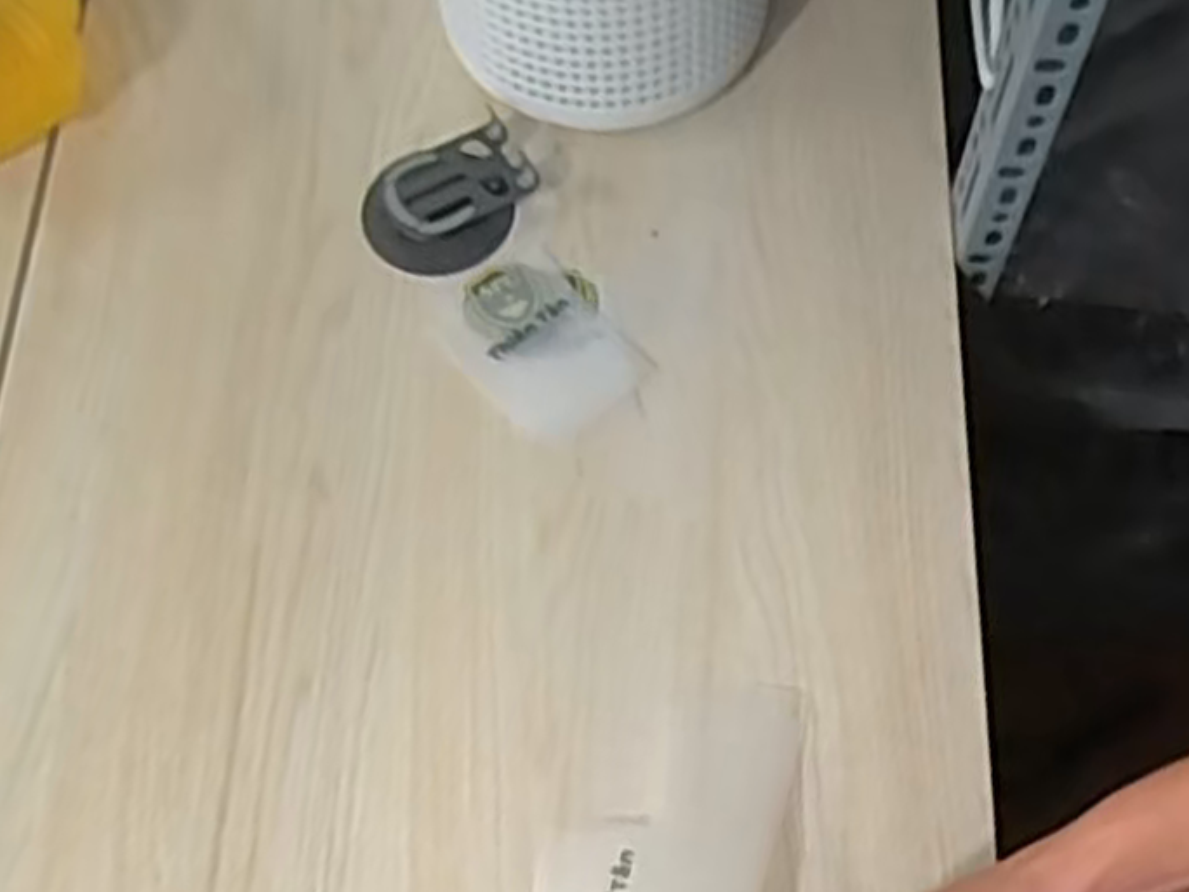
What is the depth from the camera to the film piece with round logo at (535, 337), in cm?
74.1
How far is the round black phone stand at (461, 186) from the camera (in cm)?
76.3
